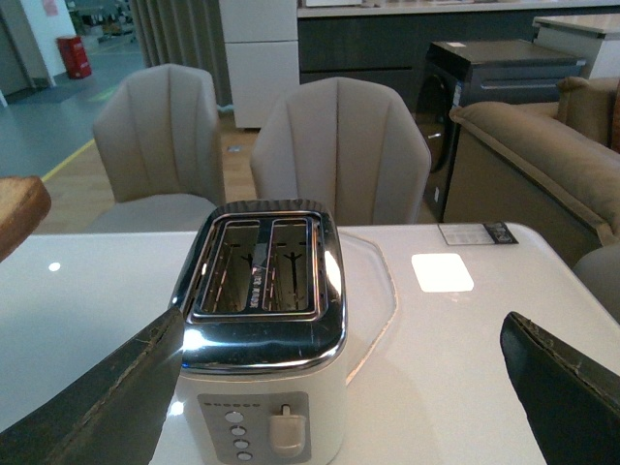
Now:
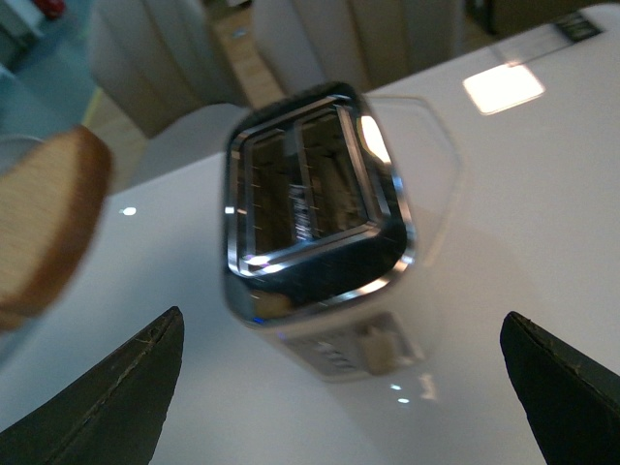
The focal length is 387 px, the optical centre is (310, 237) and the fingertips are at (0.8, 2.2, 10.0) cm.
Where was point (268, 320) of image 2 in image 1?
[195, 367]
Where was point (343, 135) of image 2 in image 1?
[306, 242]
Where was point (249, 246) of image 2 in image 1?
[198, 301]
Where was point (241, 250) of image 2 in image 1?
[191, 302]
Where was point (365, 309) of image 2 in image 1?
[287, 382]
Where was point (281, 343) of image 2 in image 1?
[197, 398]
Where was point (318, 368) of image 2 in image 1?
[216, 447]
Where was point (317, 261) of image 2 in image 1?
[257, 327]
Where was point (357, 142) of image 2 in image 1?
[317, 250]
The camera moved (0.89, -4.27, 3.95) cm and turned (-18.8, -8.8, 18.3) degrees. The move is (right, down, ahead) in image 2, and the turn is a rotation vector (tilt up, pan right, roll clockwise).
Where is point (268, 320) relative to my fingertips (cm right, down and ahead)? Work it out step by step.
Match in image 1: (195, 367)
Lens distortion: small
Without the rotation = (195, 367) rotated by (18.8, 8.8, -18.3) degrees = (285, 253)
Shift in y = 253 - 320 = -67 px
Pixels from centre = 253 - 237 = 16 px
Depth = (focal length · move down - pixels from centre · move ahead) / shift = (387 · (-4.27) - 16 · 3.95) / (-67) = (-1652.49 - 63.2) / (-67) = -1715.69 / (-67) = 25.6 cm
Right of the camera = (x - centre x) · depth / focal length = (268 - 310) · 25.6 / 387 = -2.8 cm
Down from the camera = (y - centre y) · depth / focal length = (320 - 237) · 25.6 / 387 = 5.5 cm
From the fingertips = (right, down, depth) - fingertips = (-2.8, 5.5, 25.6) - (0.8, 2.2, 10.0) = (-3.6, 3.3, 15.6) cm
Is that point where the fingertips would close? no
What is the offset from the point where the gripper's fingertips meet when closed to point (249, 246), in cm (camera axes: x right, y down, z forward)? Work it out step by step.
Match in image 1: (198, 301)
Lens distortion: small
Without the rotation = (198, 301) rotated by (18.8, 8.8, -18.3) degrees = (265, 196)
Shift in y = 196 - 246 = -50 px
Pixels from centre = 196 - 237 = -41 px
Depth = (focal length · move down - pixels from centre · move ahead) / shift = (387 · (-4.27) - (-41) · 3.95) / (-50) = (-1652.49 - (-161.95)) / (-50) = -1490.54 / (-50) = 29.8 cm
Right of the camera = (x - centre x) · depth / focal length = (249 - 310) · 29.8 / 387 = -4.7 cm
Down from the camera = (y - centre y) · depth / focal length = (246 - 237) · 29.8 / 387 = 0.7 cm
From the fingertips = (right, down, depth) - fingertips = (-4.7, 0.7, 29.8) - (0.8, 2.2, 10.0) = (-5.5, -1.5, 19.8) cm
Is that point where the fingertips would close? no
